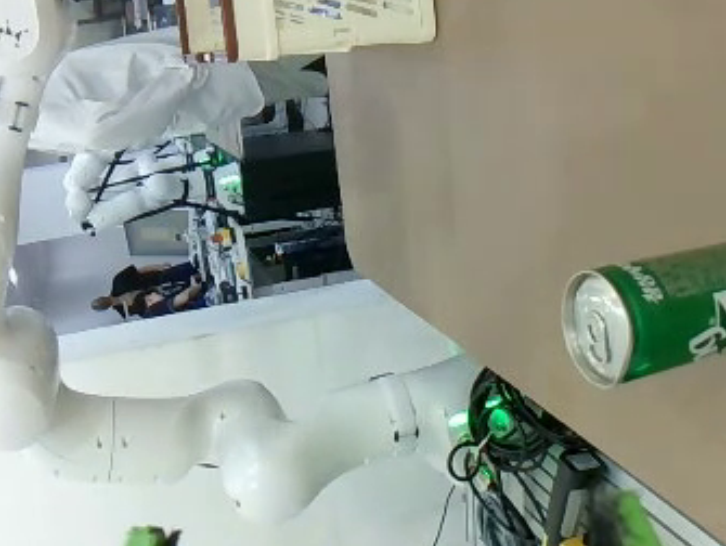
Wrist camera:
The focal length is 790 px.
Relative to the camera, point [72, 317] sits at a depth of five hundred sixty-nine centimetres.
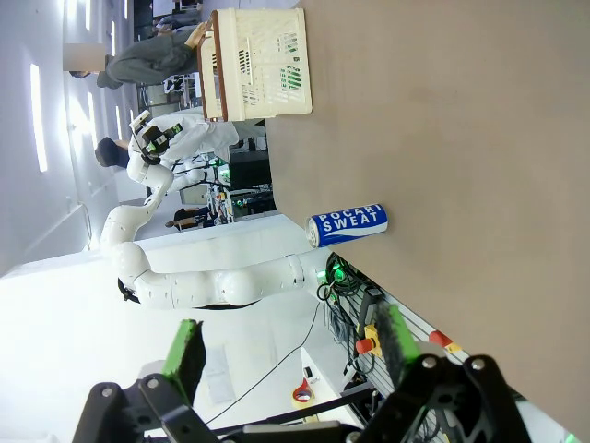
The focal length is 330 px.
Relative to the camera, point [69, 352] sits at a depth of one hundred seventy-six centimetres.
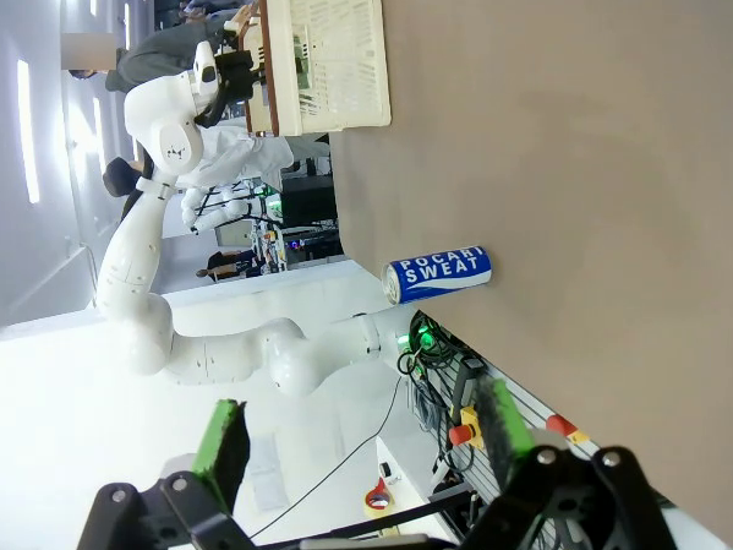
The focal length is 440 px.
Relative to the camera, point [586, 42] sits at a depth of thirty-one centimetres.
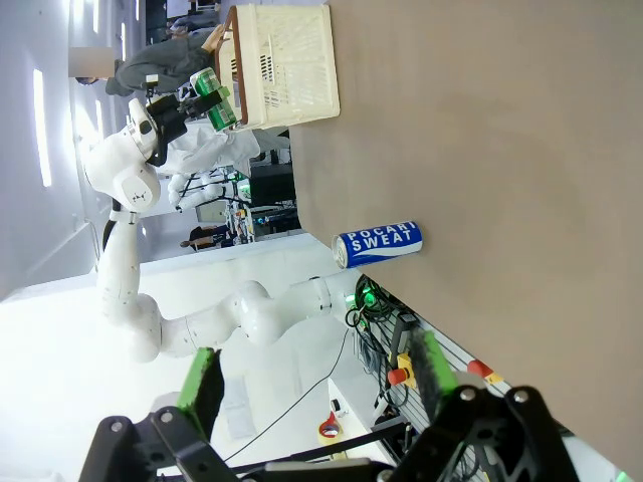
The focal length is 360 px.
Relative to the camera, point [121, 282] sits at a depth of seventy-three centimetres.
